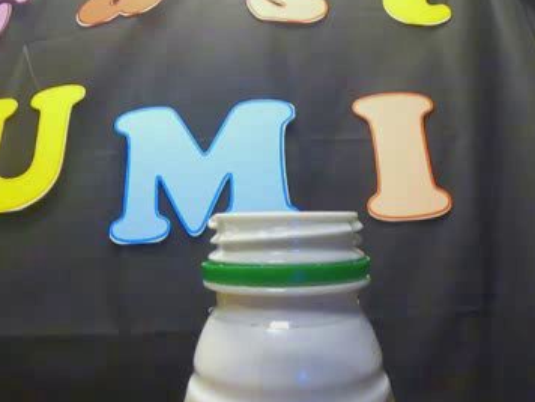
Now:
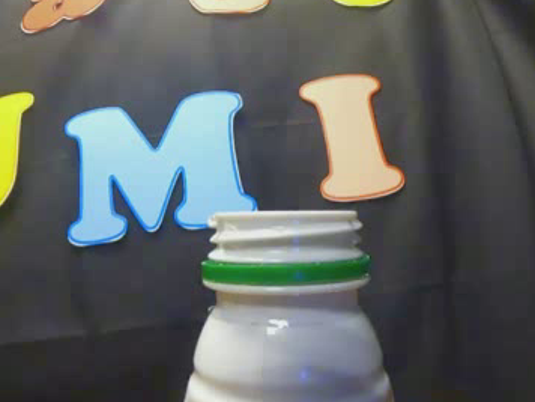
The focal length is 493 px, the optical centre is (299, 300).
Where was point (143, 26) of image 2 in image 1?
[199, 28]
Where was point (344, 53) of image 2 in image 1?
[399, 70]
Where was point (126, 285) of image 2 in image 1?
[164, 287]
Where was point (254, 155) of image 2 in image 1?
[303, 167]
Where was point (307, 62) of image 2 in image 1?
[361, 76]
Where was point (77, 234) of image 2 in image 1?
[118, 231]
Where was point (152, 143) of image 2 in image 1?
[202, 147]
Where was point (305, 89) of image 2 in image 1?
[358, 104]
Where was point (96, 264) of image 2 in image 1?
[136, 263]
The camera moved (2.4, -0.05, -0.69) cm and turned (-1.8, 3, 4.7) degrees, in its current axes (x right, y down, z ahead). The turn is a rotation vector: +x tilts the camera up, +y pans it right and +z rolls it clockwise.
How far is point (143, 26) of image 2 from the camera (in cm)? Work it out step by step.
Match in image 1: (199, 28)
Lens distortion: too large to triangulate
Estimated depth ~ 92.0 cm
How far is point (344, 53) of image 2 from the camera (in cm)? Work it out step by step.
Match in image 1: (399, 70)
Lens distortion: too large to triangulate
Estimated depth ~ 94.2 cm
